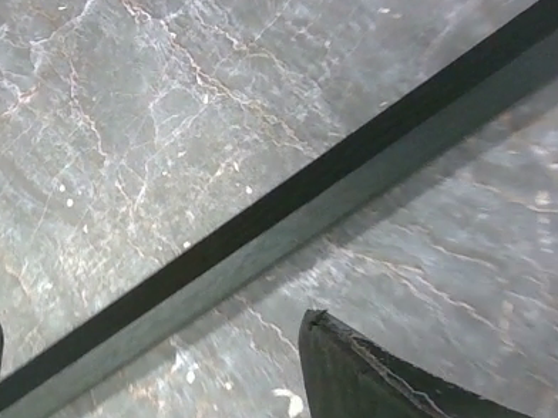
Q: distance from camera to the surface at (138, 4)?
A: About 26 cm.
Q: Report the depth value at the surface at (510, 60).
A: About 23 cm.
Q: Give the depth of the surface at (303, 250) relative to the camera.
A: About 24 cm.
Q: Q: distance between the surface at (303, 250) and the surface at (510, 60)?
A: About 9 cm.
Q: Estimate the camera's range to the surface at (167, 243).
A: About 25 cm.
